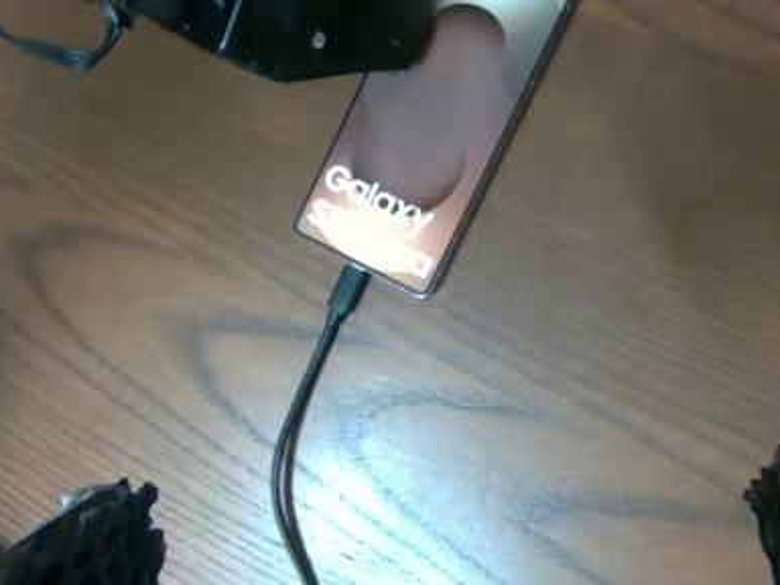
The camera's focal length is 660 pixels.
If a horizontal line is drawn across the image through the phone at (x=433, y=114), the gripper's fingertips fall below it.
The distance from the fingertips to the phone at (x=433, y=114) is 25.2 cm.
